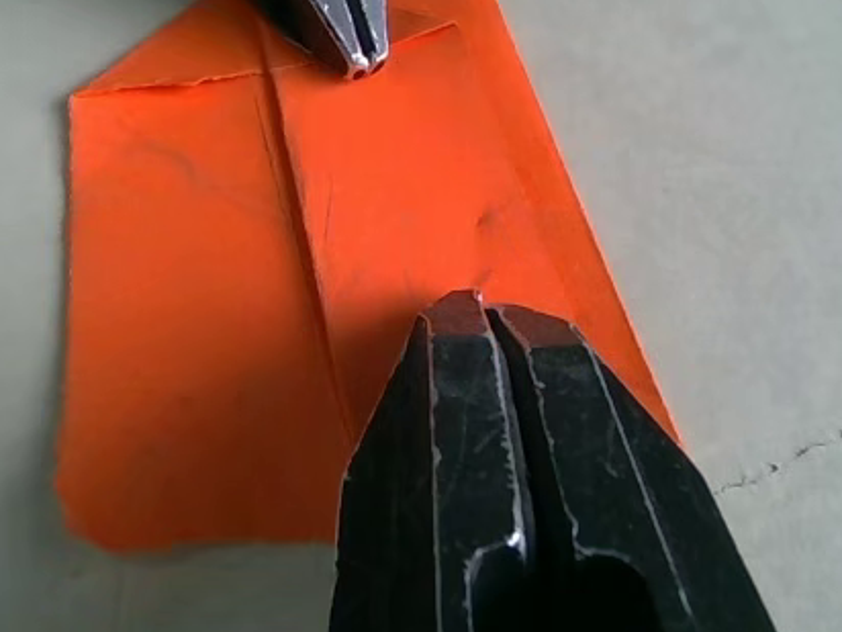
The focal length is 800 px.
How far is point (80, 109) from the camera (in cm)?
12.7
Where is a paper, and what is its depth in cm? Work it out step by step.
Pixel: (272, 211)
Edges: (67, 321), (544, 122)
Size in pixels = √((544 - 67)² + (321 - 122)²) = 517 px
Actual size ≈ 7.7 cm
Distance from the camera = focal length · actual size / size in pixels = 800 · 7.7 / 517 = 11.9 cm
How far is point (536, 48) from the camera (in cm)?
13.8
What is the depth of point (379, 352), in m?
0.104
